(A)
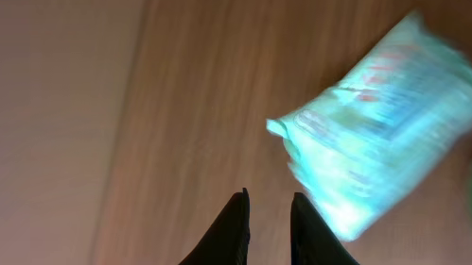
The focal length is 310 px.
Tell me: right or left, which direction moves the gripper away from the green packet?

left

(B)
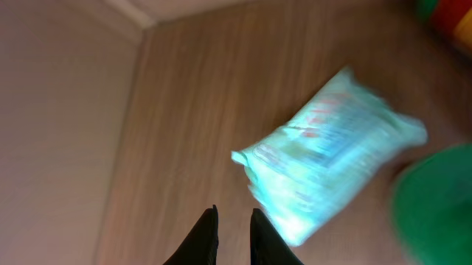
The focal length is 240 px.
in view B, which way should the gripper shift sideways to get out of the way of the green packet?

left

